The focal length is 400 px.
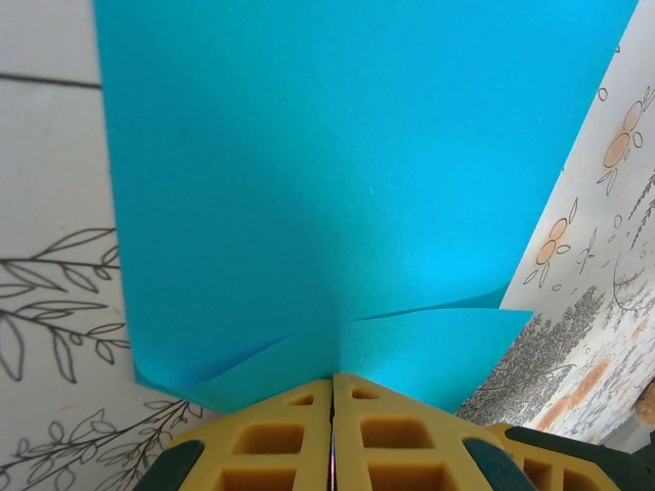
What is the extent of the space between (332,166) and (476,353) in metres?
0.092

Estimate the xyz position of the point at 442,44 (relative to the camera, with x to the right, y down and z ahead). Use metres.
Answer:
(0.020, -0.034, 0.067)

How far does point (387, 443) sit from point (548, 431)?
0.240 metres

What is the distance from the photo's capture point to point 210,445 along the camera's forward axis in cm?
6.2

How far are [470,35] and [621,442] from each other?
601 millimetres

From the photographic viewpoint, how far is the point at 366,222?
7.6 cm

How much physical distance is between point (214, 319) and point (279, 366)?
2.0cm

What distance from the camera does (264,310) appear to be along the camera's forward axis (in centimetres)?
7.2

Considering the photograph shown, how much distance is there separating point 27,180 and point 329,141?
4.0 cm

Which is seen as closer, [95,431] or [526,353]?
[95,431]

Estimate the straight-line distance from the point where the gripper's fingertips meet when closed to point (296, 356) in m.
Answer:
0.019

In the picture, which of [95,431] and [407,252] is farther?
[407,252]

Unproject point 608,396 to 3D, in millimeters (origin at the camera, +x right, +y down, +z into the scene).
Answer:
(232, 123, 324)

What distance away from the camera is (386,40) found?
0.061 m

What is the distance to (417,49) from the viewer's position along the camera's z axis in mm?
65

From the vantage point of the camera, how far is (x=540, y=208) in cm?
11.1

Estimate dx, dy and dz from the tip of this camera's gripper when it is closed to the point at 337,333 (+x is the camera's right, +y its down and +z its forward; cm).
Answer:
(0.1, -1.6, -0.8)

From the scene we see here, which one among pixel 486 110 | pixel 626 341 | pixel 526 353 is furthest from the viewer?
pixel 626 341

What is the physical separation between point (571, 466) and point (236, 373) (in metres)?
0.111

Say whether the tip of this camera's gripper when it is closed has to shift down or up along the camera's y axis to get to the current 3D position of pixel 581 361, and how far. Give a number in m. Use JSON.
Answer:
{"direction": "down", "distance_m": 0.029}

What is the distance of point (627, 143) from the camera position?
0.125m

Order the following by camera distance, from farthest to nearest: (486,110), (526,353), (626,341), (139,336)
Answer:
(626,341)
(526,353)
(486,110)
(139,336)

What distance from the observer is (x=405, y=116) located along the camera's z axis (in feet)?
0.229

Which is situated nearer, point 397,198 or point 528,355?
point 397,198

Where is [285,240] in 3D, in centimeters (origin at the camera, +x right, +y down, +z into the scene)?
(-0.6, -0.1, 6.7)

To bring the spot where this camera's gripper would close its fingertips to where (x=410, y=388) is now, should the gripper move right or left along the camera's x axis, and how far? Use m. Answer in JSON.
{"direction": "right", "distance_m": 0.023}

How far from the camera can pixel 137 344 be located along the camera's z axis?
0.060 metres
